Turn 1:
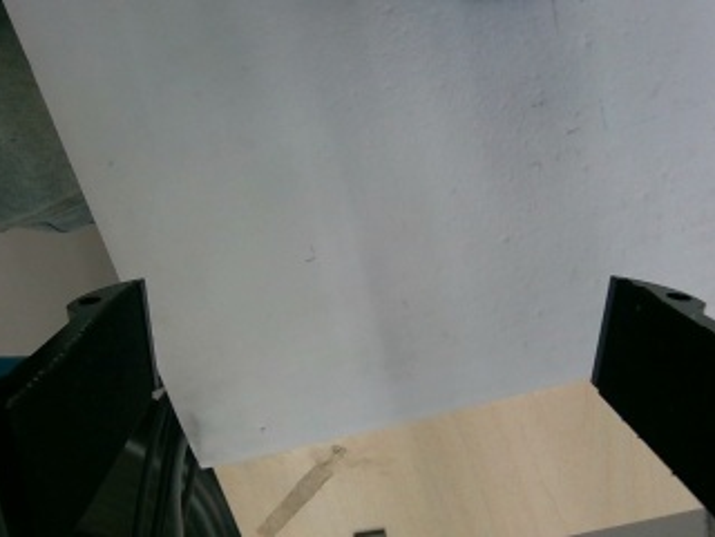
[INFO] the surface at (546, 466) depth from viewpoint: 296 mm
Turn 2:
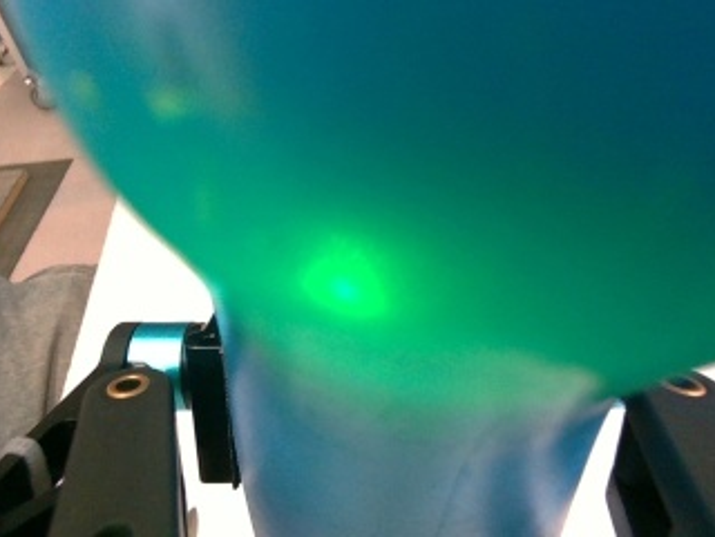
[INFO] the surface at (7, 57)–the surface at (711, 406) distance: 3412 mm
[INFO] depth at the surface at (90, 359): 202 mm
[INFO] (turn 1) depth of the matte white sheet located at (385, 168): 235 mm
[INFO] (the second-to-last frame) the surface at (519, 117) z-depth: 231 mm
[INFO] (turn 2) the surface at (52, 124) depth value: 1961 mm
